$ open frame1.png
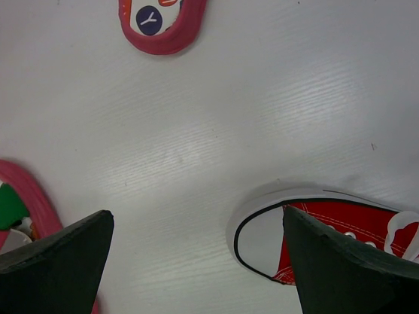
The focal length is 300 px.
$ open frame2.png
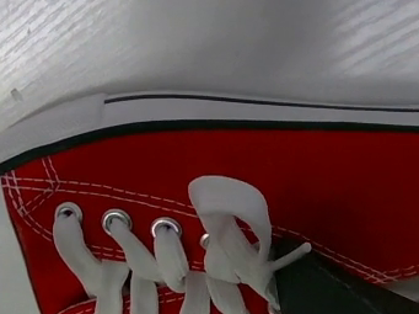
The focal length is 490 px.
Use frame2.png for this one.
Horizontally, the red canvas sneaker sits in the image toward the left.
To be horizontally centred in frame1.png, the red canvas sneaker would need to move left.
